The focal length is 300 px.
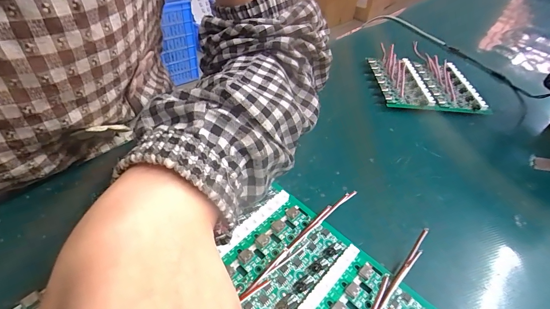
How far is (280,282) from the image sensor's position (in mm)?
188

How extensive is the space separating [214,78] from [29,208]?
0.16 meters

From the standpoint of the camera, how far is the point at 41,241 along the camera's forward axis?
0.20 m

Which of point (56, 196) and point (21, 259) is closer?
point (21, 259)

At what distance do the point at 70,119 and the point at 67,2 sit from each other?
0.07m

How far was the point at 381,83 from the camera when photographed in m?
0.36

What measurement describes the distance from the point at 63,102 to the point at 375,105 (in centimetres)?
30.7

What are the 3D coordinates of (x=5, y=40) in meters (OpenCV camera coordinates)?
(-0.128, -0.054, 0.142)

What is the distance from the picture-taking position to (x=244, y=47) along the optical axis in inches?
9.78

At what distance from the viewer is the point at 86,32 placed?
0.536ft

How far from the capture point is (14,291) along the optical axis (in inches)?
6.86

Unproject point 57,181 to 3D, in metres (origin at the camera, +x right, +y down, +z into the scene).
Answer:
(-0.164, 0.020, 0.226)

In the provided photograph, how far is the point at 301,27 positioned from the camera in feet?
0.79

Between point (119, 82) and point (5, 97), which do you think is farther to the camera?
point (119, 82)

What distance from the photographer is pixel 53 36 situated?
15.3cm

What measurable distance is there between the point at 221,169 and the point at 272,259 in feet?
0.26

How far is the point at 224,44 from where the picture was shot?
249 mm

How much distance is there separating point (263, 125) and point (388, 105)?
0.20m

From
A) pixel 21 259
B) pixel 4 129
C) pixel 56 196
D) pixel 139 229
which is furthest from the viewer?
pixel 56 196

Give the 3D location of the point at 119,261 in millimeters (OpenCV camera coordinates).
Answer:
(-58, 40, 112)

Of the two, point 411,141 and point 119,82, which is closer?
point 119,82

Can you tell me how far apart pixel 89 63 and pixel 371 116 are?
29.2cm

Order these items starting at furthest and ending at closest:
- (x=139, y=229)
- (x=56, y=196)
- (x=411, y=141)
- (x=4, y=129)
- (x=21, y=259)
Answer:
(x=411, y=141) > (x=56, y=196) > (x=21, y=259) > (x=4, y=129) > (x=139, y=229)
